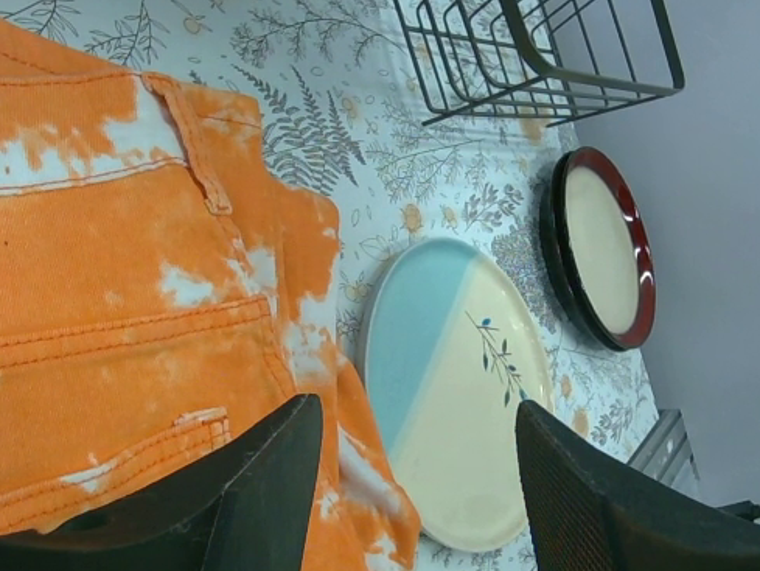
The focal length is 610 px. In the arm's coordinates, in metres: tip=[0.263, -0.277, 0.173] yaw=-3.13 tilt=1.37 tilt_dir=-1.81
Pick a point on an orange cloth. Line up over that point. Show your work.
Orange cloth: at (137, 285)
Going straight down, the gripper lands at: (162, 464)
Offset right in the image ≈ -0.024 m
Offset up in the image ≈ 0.060 m
Image right, in the arm's axes = (cos(yaw), sin(yaw)) = (cos(-3.13), sin(-3.13)) = (-1.000, -0.012)
Image up, in the arm's axes = (-sin(yaw), cos(yaw)) = (0.012, -1.000)
Move = offset right × image right + offset up × image up = -0.024 × (-1.000, -0.012) + 0.060 × (0.012, -1.000) = (0.025, -0.060) m
Target = tip + move = (0.263, -0.277) + (0.025, -0.060) = (0.288, -0.337) m
Distance to move = √(0.025² + (-0.060)²) = 0.065 m
Lined up already (within 0.02 m)? 0.065 ≥ 0.02, so no
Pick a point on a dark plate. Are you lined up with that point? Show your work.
Dark plate: at (561, 266)
Going straight down, the gripper lands at: (162, 464)
Offset right in the image ≈ 0.325 m
Offset up in the image ≈ 0.212 m
Image right, in the arm's axes = (cos(yaw), sin(yaw)) = (cos(-3.13), sin(-3.13)) = (-1.000, -0.012)
Image up, in the arm's axes = (-sin(yaw), cos(yaw)) = (0.012, -1.000)
Move = offset right × image right + offset up × image up = 0.325 × (-1.000, -0.012) + 0.212 × (0.012, -1.000) = (-0.322, -0.216) m
Target = tip + move = (0.263, -0.277) + (-0.322, -0.216) = (-0.059, -0.493) m
Distance to move = √((-0.322)² + (-0.216)²) = 0.388 m
Lined up (within 0.02 m)? 0.388 ≥ 0.02, so no
